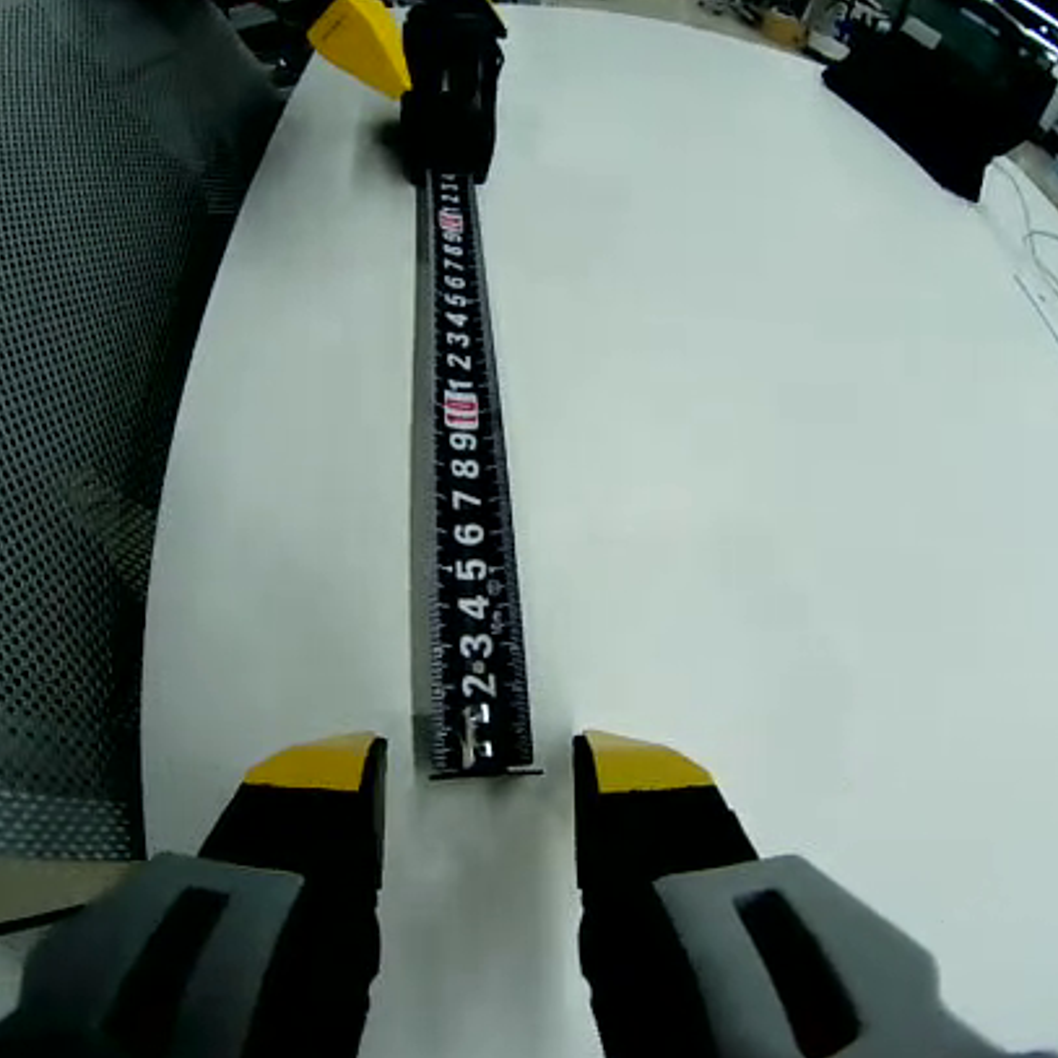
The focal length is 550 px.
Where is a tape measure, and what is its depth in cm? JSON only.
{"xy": [479, 674], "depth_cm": 13.1}
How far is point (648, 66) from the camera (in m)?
0.353
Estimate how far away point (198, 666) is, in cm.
14.0
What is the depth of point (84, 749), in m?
0.118
